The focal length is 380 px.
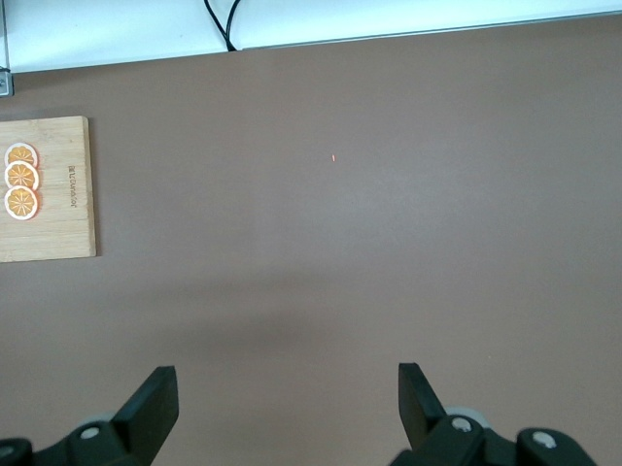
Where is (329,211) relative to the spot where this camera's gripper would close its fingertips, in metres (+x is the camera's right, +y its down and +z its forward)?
(0.038, -0.098, 0.453)

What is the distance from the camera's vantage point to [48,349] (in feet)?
2.119

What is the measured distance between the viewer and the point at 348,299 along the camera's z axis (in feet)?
2.030

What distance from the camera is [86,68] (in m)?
0.630

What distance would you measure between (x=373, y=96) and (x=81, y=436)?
23.66 inches

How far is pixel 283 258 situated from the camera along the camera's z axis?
62.2cm

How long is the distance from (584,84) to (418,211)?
329mm

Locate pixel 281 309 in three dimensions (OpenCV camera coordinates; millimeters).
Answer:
(-53, 124, 625)

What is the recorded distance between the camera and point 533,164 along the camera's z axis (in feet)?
1.966

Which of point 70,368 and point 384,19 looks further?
point 70,368

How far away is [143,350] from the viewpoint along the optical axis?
0.638 meters

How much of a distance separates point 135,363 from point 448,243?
0.564 m

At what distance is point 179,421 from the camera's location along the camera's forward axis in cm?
63.7

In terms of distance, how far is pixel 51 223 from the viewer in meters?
0.624

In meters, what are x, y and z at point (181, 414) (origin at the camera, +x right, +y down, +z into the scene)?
(-0.225, 0.306, 0.636)

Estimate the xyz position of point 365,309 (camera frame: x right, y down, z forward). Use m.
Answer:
(0.086, 0.123, 0.618)

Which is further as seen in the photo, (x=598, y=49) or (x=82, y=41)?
(x=82, y=41)

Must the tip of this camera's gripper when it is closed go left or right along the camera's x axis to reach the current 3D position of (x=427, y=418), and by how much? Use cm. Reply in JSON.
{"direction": "right", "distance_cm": 4.5}

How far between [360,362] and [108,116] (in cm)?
59.1

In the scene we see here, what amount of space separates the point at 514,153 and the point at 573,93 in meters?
0.132

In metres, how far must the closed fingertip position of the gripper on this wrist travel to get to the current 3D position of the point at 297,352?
0.482

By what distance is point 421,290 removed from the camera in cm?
61.3

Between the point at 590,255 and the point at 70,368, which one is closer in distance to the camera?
the point at 590,255

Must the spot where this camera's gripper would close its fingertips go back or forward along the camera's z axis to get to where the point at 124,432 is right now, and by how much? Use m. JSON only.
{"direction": "back", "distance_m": 0.052}

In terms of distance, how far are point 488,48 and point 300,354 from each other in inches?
23.01
